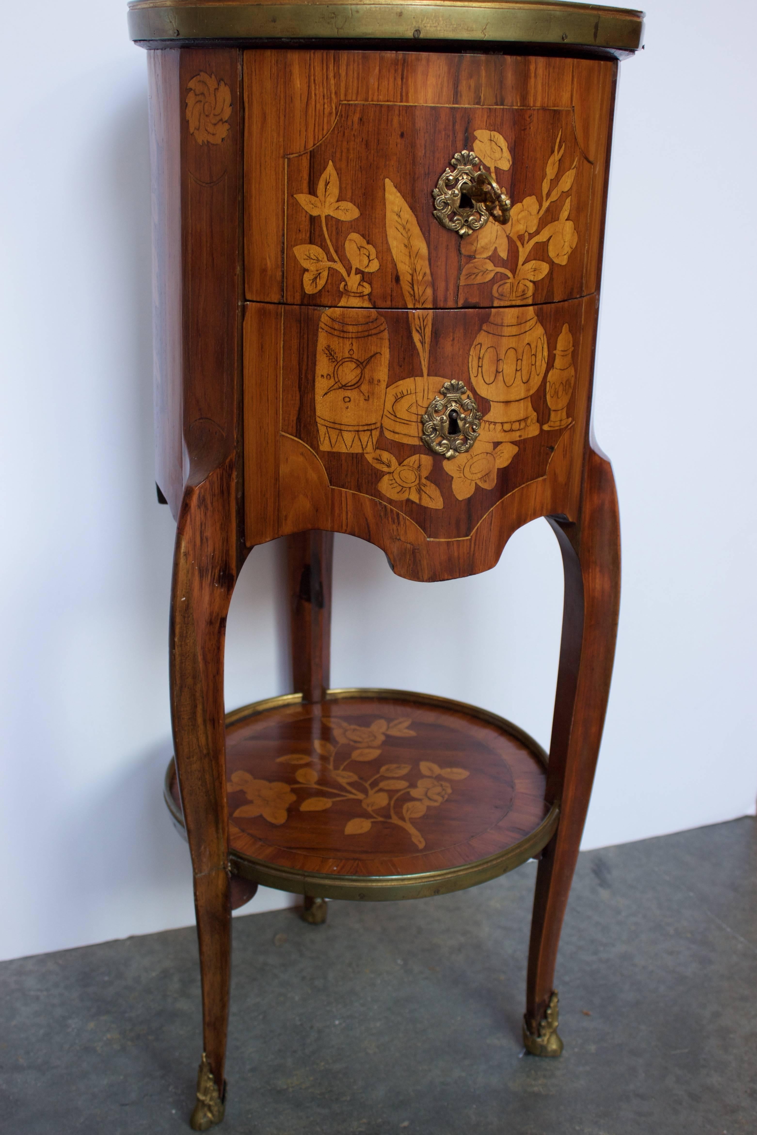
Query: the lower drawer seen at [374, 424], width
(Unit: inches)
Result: approximately 8.2 in
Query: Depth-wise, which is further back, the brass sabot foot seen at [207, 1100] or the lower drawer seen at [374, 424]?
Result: the brass sabot foot
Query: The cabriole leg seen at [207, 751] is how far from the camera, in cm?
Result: approximately 108.2 cm
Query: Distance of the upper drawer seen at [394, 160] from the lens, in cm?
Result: approximately 97.3 cm
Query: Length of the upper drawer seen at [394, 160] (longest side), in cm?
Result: approximately 20.7 cm
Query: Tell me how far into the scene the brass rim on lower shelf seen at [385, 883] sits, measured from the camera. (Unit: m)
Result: approximately 1.110 m
